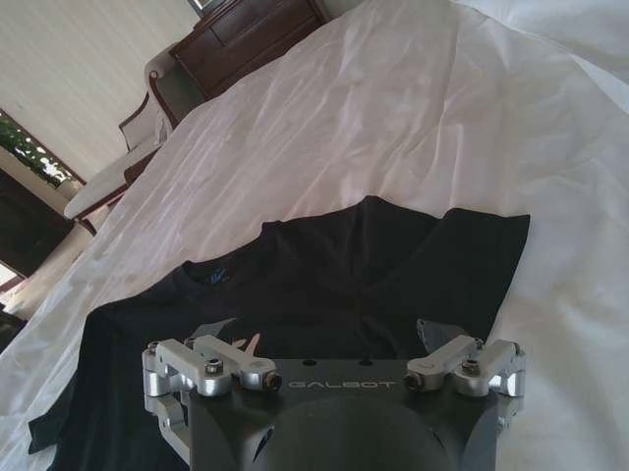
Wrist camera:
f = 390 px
What is the distance between the camera and pixel <278, 188>? Use inches. Format: JSON
=> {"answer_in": 26.7}
What's the camera depth reading for pixel <306, 99>? Use inches. Format: JSON
=> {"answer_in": 36.4}
Distance of pixel <273, 320> from camera < 8.2 inches? Format: JSON
=> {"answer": false}
Give the 3D distance separating pixel <365, 231> and pixel <273, 320>. Use inches. Format: JSON
=> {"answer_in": 5.9}
please estimate depth for pixel <365, 231>
Use inches. Format: JSON
=> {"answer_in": 17.4}
